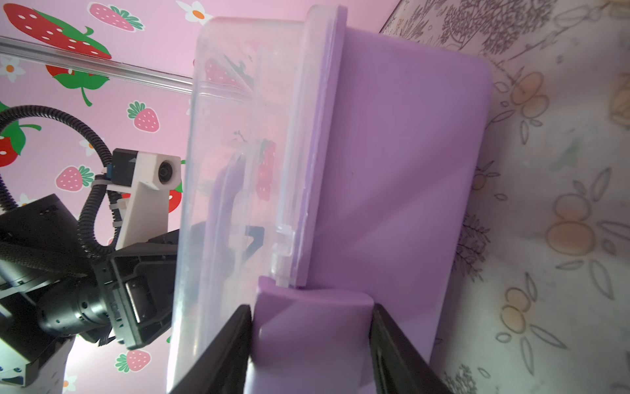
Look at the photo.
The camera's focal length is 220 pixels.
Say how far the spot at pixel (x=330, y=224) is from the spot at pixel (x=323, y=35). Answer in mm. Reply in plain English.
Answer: Measured point to point, the spot at pixel (x=330, y=224) and the spot at pixel (x=323, y=35) are 65 mm apart.
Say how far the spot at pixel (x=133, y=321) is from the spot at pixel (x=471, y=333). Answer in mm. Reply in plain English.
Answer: Measured point to point, the spot at pixel (x=133, y=321) and the spot at pixel (x=471, y=333) are 206 mm apart.
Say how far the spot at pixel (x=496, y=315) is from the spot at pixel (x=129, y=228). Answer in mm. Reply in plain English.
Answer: Measured point to point, the spot at pixel (x=496, y=315) and the spot at pixel (x=129, y=228) are 262 mm apart.
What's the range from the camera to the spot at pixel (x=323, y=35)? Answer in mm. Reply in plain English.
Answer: Seen from the camera, the spot at pixel (x=323, y=35) lies at a depth of 78 mm.
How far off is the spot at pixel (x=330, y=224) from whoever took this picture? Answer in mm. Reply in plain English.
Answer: The spot at pixel (x=330, y=224) sits 88 mm from the camera.
